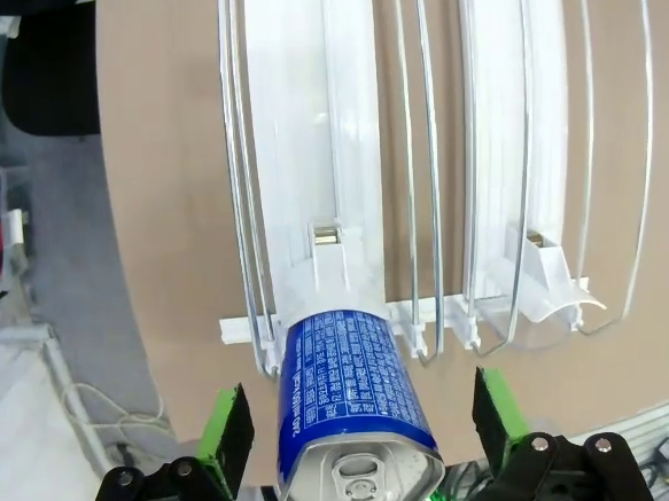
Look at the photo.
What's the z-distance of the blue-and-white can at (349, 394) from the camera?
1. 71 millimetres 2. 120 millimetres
2

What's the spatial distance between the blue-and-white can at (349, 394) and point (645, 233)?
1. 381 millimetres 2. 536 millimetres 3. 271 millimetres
3

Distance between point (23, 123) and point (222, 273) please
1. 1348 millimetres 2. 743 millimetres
2

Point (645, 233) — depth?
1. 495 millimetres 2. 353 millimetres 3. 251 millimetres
3

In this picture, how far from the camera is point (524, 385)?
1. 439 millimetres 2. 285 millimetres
2

